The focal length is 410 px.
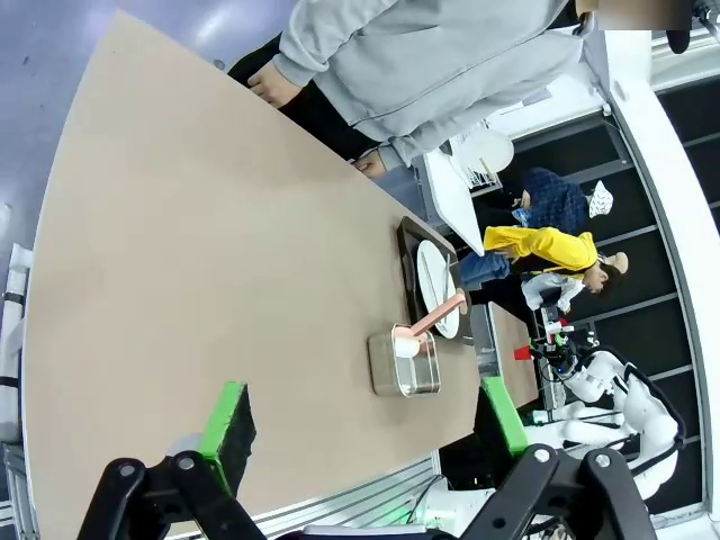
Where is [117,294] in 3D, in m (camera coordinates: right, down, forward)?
(-0.221, 0.017, 0.330)

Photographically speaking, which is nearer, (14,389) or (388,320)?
(14,389)

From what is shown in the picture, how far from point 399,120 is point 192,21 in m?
1.536

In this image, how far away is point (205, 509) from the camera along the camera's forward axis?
8.1 cm

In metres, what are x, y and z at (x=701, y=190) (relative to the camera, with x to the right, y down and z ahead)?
(3.708, -0.926, 3.239)

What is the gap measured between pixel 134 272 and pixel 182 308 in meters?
0.064

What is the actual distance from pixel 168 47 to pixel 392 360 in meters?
0.573

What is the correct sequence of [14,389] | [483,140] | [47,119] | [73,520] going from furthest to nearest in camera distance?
[483,140] > [47,119] > [14,389] > [73,520]

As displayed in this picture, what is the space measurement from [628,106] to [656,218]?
136.2 cm

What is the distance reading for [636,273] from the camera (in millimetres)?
3837

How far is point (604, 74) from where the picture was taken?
3.712 metres

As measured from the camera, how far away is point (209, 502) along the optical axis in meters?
0.083

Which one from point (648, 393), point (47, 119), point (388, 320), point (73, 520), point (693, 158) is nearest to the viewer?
point (73, 520)

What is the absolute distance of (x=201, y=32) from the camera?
65.93 inches

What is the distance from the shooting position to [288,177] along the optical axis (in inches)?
24.36

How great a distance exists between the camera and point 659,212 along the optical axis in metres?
3.600

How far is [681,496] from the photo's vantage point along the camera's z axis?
302.8 centimetres

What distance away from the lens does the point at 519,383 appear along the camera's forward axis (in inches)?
89.62

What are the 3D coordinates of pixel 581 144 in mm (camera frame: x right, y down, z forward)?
(2755, -1634, 4383)

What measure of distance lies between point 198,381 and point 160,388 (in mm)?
47

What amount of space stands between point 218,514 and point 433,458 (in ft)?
3.832

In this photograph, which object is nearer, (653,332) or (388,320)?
(388,320)

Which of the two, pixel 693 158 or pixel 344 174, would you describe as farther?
pixel 693 158
